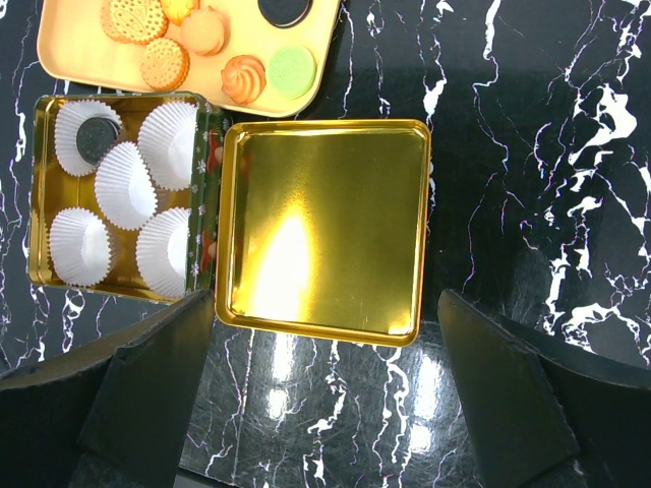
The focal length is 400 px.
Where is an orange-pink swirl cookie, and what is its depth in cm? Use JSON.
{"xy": [242, 73], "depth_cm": 33.4}
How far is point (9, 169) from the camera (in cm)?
43.2
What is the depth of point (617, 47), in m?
0.273
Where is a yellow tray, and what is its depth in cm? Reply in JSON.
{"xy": [323, 200], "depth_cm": 33.2}
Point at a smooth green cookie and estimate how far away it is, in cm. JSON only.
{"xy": [292, 66], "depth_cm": 32.7}
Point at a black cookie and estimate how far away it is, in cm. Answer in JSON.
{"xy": [98, 132], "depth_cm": 35.7}
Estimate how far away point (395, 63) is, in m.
0.316
